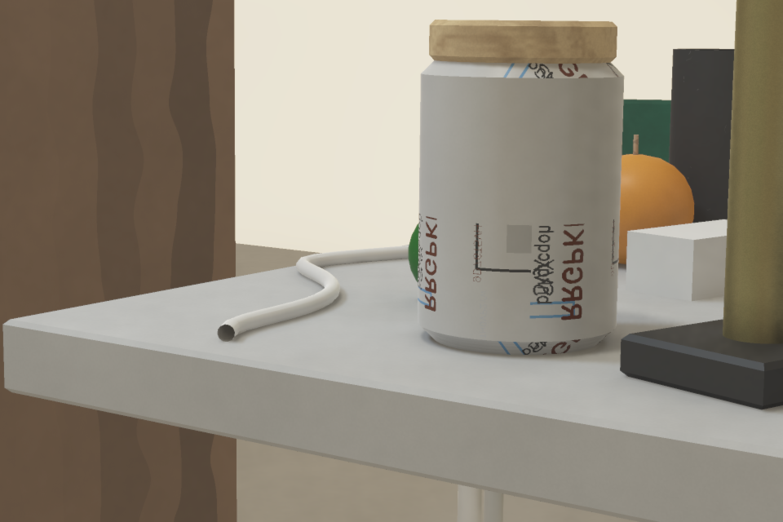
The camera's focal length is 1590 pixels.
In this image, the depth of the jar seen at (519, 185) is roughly 0.565 meters.
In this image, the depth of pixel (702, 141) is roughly 0.810 meters.
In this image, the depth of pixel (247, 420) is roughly 0.568 meters.
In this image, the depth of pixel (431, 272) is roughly 0.590 meters.
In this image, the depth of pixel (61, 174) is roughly 1.107 meters.
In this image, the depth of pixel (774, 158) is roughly 0.519 meters.
